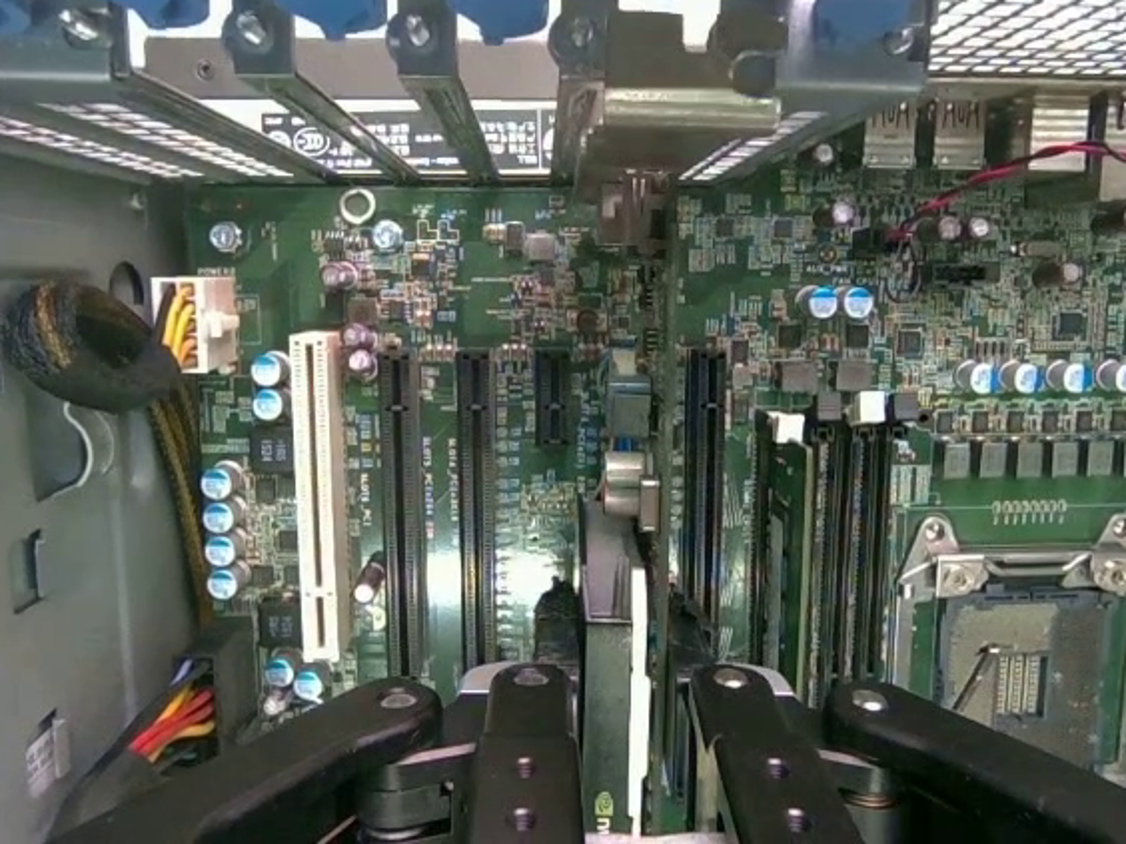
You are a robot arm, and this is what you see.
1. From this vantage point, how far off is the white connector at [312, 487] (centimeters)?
20.1 cm
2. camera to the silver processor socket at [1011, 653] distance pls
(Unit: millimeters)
226 mm
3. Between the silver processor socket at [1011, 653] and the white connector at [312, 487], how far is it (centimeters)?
20.3 cm
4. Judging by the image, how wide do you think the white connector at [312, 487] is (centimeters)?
1.3 cm
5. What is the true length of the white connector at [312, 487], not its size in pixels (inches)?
3.4 in
